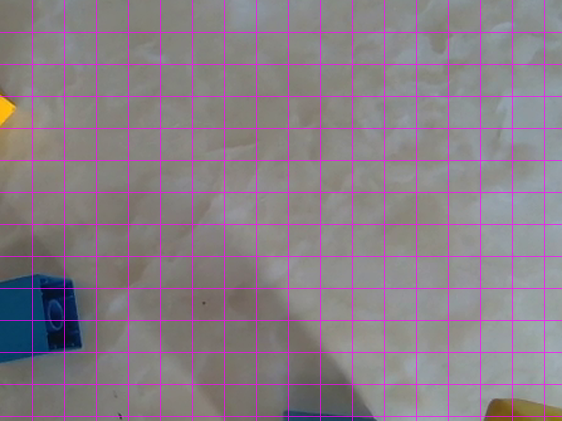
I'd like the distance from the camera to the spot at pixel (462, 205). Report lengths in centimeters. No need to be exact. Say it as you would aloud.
Twenty-two centimetres
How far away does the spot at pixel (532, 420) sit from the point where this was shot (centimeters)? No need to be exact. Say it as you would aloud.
Eight centimetres
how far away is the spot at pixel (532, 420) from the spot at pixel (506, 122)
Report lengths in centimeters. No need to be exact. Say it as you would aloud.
Seventeen centimetres
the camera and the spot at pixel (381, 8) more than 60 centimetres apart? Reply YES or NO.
NO
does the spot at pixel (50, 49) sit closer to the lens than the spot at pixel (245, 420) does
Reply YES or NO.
NO
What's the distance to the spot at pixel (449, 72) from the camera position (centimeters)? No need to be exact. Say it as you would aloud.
Twenty-three centimetres
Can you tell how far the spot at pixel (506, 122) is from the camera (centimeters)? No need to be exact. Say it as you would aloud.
Twenty-three centimetres
